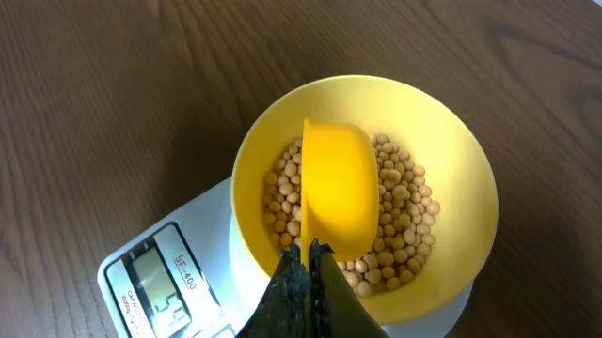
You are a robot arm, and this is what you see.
The small yellow scoop near <340, 183> is the target; the vertical direction the white scale near <182, 281> needs to travel in the image is up.
the on-screen vertical direction for getting the small yellow scoop near <340, 183> to the bowl near <372, 102> is up
To reach the bowl near <372, 102>, the white scale near <182, 281> would have to move horizontally in the image, toward the right.
Relative to the small yellow scoop near <340, 183>, the white scale near <182, 281> is on the left in the image.
the depth move for the white scale near <182, 281> to reach the small yellow scoop near <340, 183>, relative to the camera, is closer
